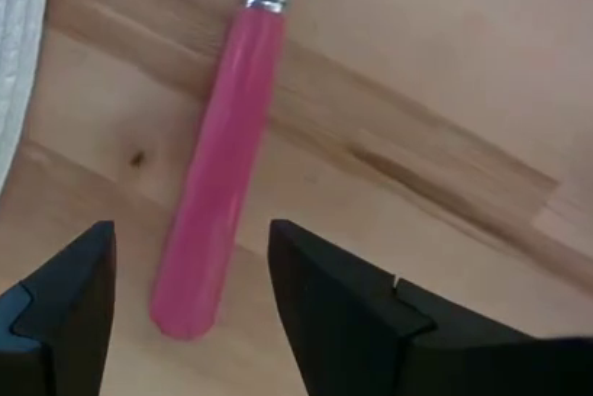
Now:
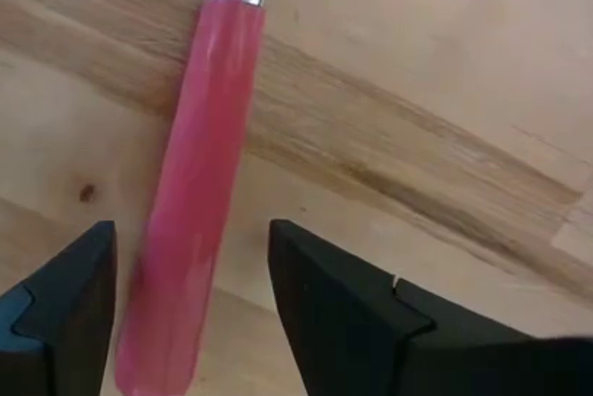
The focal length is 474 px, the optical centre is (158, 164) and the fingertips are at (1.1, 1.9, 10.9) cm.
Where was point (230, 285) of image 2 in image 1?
[252, 244]
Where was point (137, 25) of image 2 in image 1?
[185, 28]
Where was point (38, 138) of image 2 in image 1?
[104, 114]
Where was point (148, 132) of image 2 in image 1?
[190, 113]
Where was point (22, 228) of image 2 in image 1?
[85, 185]
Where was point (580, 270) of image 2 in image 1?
[559, 250]
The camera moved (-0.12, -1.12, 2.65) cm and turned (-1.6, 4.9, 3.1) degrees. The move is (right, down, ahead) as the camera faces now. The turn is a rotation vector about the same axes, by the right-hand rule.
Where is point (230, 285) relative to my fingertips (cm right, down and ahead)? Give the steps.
Match in image 1: (252, 244)
Lens distortion: small
Corrected for the turn = (252, 244) rotated by (1.6, -4.9, -3.1) degrees = (214, 225)
Disparity in y = 225 − 285 = -60 px
Pixels from centre = 225 − 164 = 61 px
Depth = (focal length × move down − pixels from centre × move ahead) / disparity = (474 × (-1.12) − 61 × 2.65) / (-60) = (-530.88 − 161.65) / (-60) = -692.53 / (-60) = 11.5 cm
Right of the camera = (x − centre x) × depth / focal length = (230 − 158) × 11.5 / 474 = 1.7 cm
Down from the camera = (y − centre y) × depth / focal length = (285 − 164) × 11.5 / 474 = 2.9 cm
From the fingertips = (right, down, depth) − fingertips = (1.7, 2.9, 11.5) − (1.1, 1.9, 10.9) = (0.6, 1.0, 0.6) cm
If I closed now, would that point be between the fingertips? maybe
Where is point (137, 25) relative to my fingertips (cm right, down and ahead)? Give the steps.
Match in image 1: (185, 28)
Lens distortion: small
Corrected for the turn = (185, 28) rotated by (1.6, -4.9, -3.1) degrees = (137, 13)
Disparity in y = 13 − 25 = -12 px
Pixels from centre = 13 − 164 = -151 px
Depth = (focal length × move down − pixels from centre × move ahead) / disparity = (474 × (-1.12) − (-151) × 2.65) / (-12) = (-530.88 − (-400.15)) / (-12) = -130.73 / (-12) = 10.9 cm
Right of the camera = (x − centre x) × depth / focal length = (137 − 158) × 10.9 / 474 = -0.5 cm
Down from the camera = (y − centre y) × depth / focal length = (25 − 164) × 10.9 / 474 = -3.2 cm
From the fingertips = (right, down, depth) − fingertips = (-0.5, -3.2, 10.9) − (1.1, 1.9, 10.9) = (-1.6, -5.1, 0.0) cm
If I closed now, would that point be between the fingertips? no
